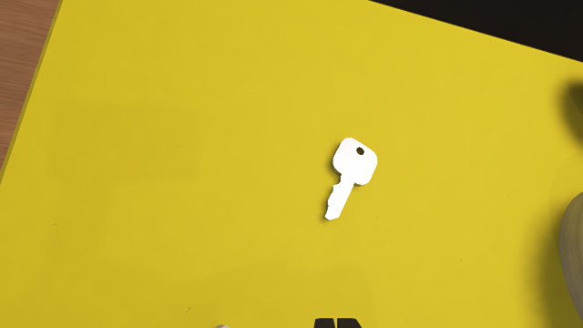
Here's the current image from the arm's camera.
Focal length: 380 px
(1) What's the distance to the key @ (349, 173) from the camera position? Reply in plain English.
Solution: The depth is 161 millimetres.
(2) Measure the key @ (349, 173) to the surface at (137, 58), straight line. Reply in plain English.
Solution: Just about 98 millimetres.
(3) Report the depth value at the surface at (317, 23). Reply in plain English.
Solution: That's 191 millimetres.
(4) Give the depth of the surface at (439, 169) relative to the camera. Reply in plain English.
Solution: Roughly 181 millimetres.
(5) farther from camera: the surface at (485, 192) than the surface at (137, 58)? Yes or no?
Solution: yes
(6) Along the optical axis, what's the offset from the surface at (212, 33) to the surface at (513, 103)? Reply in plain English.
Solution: 46 millimetres.
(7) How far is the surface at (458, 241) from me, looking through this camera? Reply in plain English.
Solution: Close to 169 millimetres.
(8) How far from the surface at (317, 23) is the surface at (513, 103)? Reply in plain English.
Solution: About 120 millimetres.
